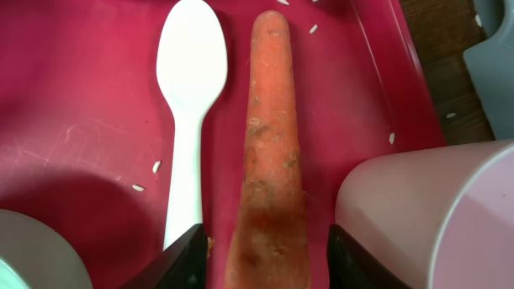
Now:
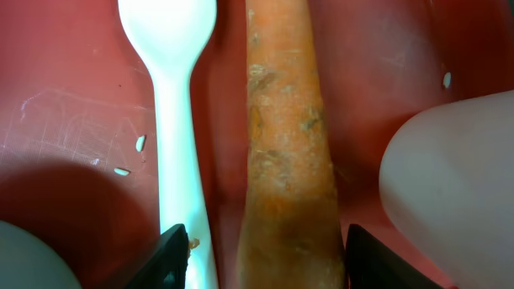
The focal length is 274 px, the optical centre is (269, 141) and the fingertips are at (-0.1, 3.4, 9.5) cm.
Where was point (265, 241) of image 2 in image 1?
[251, 247]
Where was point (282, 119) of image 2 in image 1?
[271, 158]
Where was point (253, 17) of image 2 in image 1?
[255, 85]
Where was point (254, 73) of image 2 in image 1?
[253, 124]
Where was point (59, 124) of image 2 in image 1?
[94, 146]
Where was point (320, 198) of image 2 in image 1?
[294, 218]
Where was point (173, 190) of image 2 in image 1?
[180, 206]
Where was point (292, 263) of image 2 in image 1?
[270, 264]
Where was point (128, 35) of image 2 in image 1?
[160, 85]
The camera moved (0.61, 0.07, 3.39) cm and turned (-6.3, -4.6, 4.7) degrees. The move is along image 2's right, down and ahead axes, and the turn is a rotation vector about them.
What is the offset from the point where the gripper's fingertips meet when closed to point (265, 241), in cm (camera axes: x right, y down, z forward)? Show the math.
Match in image 1: (251, 247)
Lens distortion: small
With the camera's turn undone = (251, 247) rotated by (6.3, 4.6, -4.7) degrees = (280, 214)
Disparity in y = 214 - 241 = -27 px
Pixels from centre = 214 - 141 = 73 px
Depth = (focal length * move down - pixels from centre * move ahead) / disparity = (274 * 0.07 - 73 * 3.39) / (-27) = (19.18 - 247.47) / (-27) = -228.29 / (-27) = 8.5 cm
Right of the camera = (x - centre x) * depth / focal length = (265 - 269) * 8.5 / 274 = -0.1 cm
Down from the camera = (y - centre y) * depth / focal length = (241 - 141) * 8.5 / 274 = 3.1 cm
Offset = (right, down, depth) - fingertips = (-0.1, 3.1, 8.5) - (-0.1, 3.4, 9.5) = (0.0, -0.3, -1.0) cm
Would the fingertips close on that exact spot? yes
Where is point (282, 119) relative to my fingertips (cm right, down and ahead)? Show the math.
Match in image 1: (271, 158)
Lens distortion: small
With the camera's turn undone = (271, 158) rotated by (6.3, 4.6, -4.7) degrees = (293, 127)
Disparity in x = 293 - 282 = 11 px
Pixels from centre = 293 - 269 = 24 px
Depth = (focal length * move right - pixels from centre * move ahead) / disparity = (274 * 0.61 - 24 * 3.39) / 11 = (167.14 - 81.36) / 11 = 85.78 / 11 = 7.8 cm
Right of the camera = (x - centre x) * depth / focal length = (282 - 269) * 7.8 / 274 = 0.4 cm
Down from the camera = (y - centre y) * depth / focal length = (119 - 141) * 7.8 / 274 = -0.6 cm
Offset = (right, down, depth) - fingertips = (0.4, -0.6, 7.8) - (-0.1, 3.4, 9.5) = (0.5, -4.0, -1.7) cm
Would the fingertips close on that exact spot? no
